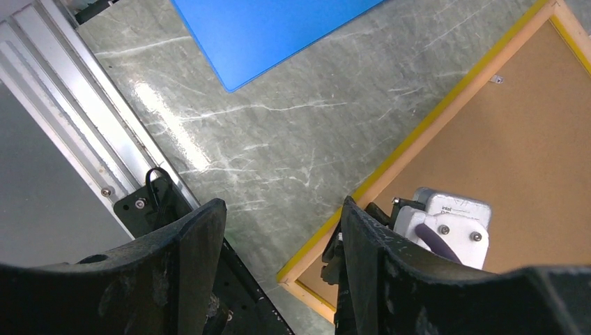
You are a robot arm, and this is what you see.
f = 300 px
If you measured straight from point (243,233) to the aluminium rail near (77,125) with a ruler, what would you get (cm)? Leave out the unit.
21.3
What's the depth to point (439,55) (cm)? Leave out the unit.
33.1
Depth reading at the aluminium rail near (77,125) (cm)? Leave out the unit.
31.3
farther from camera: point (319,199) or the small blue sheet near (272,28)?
point (319,199)
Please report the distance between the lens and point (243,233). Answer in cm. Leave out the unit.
36.3
